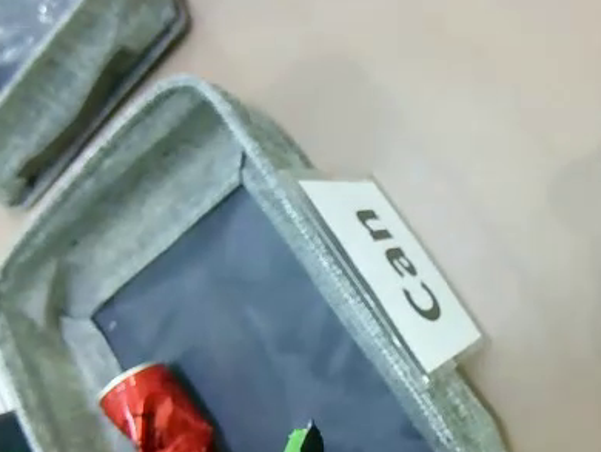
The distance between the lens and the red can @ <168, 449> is 30.9 cm.
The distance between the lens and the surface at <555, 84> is 29.0 cm.
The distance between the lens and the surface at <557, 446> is 26.7 cm.
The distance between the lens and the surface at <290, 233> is 33.5 cm.
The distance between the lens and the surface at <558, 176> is 28.4 cm.
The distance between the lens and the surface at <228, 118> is 27.3 cm.
